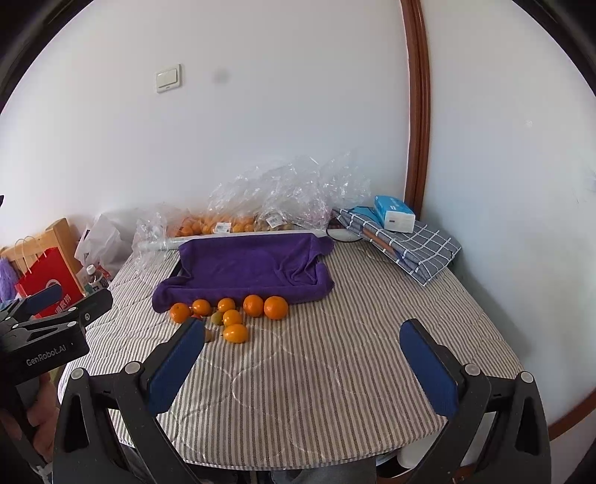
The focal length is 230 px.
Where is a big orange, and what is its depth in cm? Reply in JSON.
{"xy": [276, 306], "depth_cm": 38.1}
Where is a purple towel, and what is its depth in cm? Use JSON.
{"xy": [280, 264], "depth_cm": 51.5}
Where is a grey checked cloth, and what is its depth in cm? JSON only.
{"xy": [423, 252], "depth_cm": 50.8}
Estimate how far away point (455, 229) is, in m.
0.569
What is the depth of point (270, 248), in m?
0.573
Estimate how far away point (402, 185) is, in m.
0.752
